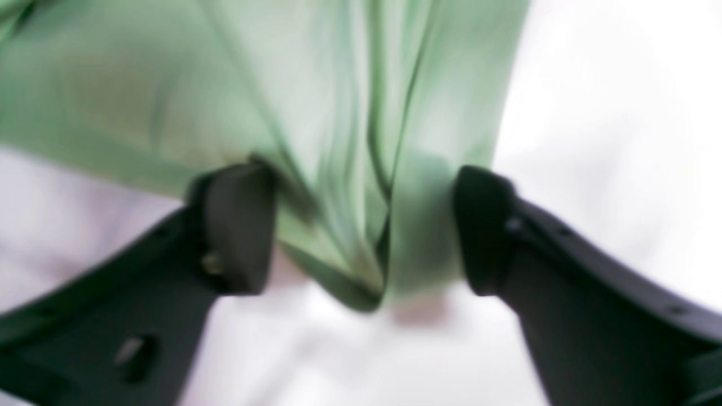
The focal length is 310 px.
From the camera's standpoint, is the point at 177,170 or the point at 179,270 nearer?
the point at 179,270

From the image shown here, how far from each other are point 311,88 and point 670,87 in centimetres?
16.0

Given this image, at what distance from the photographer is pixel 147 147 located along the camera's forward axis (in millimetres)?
112

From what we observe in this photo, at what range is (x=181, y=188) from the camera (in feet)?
0.37

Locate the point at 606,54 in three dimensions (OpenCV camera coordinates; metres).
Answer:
(0.110, -0.067, 0.137)

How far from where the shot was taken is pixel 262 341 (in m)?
0.15

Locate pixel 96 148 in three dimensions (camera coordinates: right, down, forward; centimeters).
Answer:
(-9.5, -2.0, 11.0)

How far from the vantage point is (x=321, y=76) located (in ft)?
0.36

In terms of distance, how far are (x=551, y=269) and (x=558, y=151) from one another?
0.10m

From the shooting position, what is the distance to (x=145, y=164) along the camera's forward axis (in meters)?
0.11

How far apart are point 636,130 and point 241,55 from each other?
0.17 metres

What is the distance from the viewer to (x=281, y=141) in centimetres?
11.1

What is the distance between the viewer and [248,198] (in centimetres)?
9.2

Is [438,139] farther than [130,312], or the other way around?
[438,139]

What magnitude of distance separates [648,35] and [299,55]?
6.06 inches

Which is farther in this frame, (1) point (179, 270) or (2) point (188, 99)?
(2) point (188, 99)

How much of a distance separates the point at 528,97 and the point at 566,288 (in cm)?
10.4

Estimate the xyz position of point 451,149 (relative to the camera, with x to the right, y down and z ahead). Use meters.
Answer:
(0.033, -0.020, 0.113)

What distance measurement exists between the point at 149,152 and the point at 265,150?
0.04 meters

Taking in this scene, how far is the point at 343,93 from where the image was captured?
0.358ft

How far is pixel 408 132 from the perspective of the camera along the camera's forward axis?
0.359 ft
